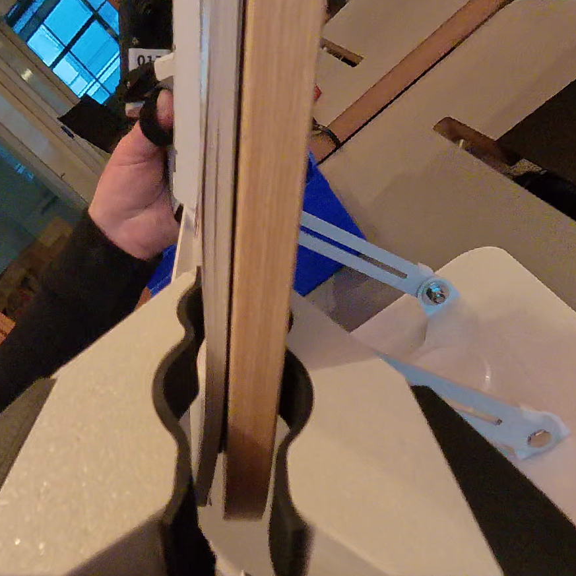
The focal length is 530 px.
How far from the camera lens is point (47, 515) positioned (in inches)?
2.54

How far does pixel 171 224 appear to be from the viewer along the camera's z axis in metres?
0.423

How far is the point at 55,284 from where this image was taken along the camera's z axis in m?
0.438

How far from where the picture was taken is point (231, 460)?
0.101 m

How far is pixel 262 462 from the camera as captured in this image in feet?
0.338
